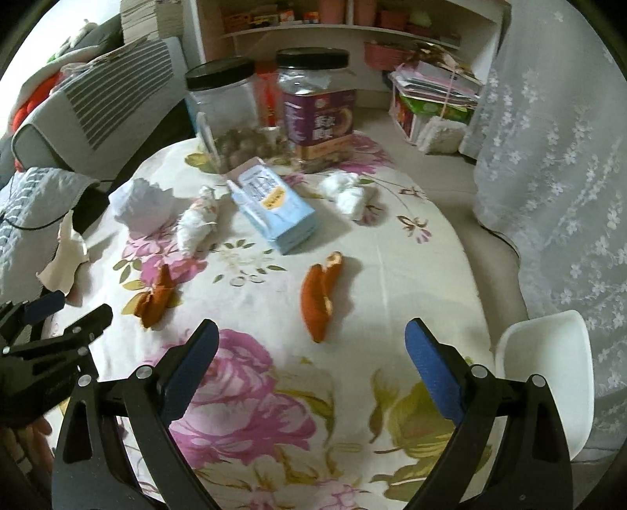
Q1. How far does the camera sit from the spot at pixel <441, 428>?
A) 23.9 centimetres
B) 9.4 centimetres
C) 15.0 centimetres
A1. C)

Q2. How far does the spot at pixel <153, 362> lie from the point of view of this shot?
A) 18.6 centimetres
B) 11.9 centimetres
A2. A)

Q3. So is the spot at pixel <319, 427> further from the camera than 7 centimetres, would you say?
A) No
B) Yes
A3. B)

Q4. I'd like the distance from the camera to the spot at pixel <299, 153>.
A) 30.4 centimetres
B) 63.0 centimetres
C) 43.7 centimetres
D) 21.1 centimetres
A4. A)

